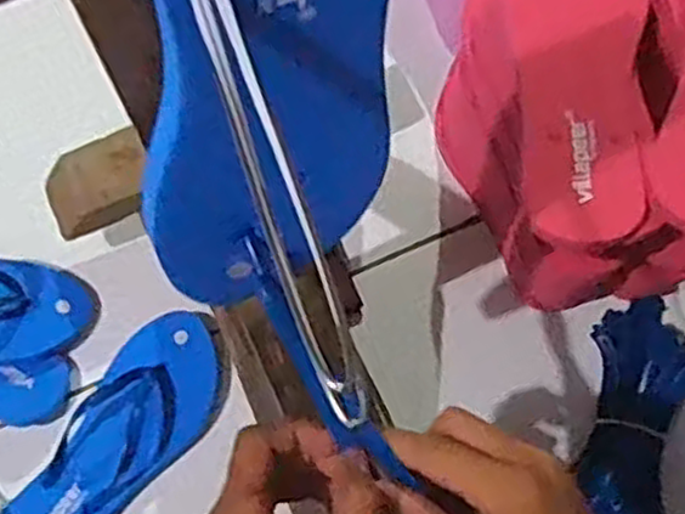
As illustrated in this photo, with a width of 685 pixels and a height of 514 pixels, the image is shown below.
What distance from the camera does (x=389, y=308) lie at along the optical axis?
0.759 m

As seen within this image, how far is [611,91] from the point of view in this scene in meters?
0.569

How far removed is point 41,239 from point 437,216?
367 millimetres

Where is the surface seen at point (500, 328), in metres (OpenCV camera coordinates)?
(0.139, 0.065, 0.757)

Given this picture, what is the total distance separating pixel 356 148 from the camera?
13.30 inches

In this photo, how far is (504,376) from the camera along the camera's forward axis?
741 millimetres

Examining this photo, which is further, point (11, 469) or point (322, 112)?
point (11, 469)

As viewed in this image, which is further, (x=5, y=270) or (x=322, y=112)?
(x=5, y=270)

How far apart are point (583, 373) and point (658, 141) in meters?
0.253

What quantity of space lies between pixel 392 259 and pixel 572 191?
0.254 metres

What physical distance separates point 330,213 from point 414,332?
0.414 metres

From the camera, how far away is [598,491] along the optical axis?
2.181 feet

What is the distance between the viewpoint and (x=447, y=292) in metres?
0.767

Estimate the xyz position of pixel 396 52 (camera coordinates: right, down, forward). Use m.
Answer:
(0.050, -0.185, 0.826)

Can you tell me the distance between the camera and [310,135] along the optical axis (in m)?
0.322

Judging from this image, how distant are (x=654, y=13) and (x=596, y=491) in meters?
0.350

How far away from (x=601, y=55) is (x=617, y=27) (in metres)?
0.024

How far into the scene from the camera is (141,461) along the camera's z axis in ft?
2.299

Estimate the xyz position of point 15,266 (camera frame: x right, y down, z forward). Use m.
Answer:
(-0.281, 0.011, 0.737)

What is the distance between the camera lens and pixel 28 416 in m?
0.702
